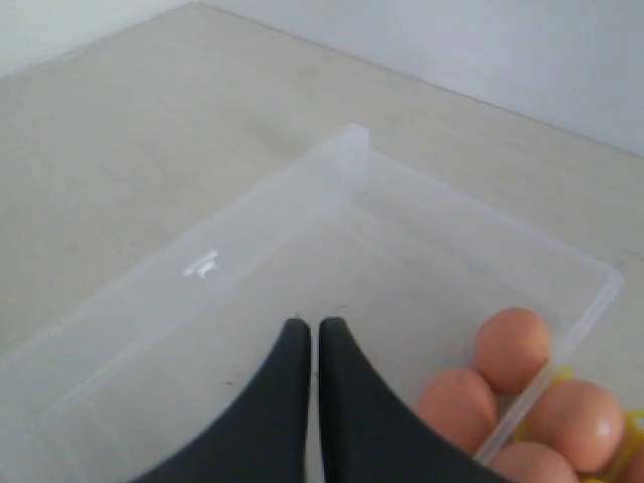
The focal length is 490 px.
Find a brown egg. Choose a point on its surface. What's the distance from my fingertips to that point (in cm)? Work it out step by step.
Where the fingertips would meet: at (318, 352), depth ≈ 12.0 cm
Brown egg: at (513, 339), depth ≈ 29.1 cm
Ahead = object depth − fingertip depth = 29.1 − 12.0 = 17.1 cm
Right of the fingertips ≈ 11.3 cm
Down from the fingertips ≈ 3.8 cm
Total distance = √(ahead² + right² + down²) = √(17.1² + 11.3² + 3.8²) = 20.8 cm
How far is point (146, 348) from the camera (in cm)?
36.1
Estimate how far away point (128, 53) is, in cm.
74.9
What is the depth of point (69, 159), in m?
0.554
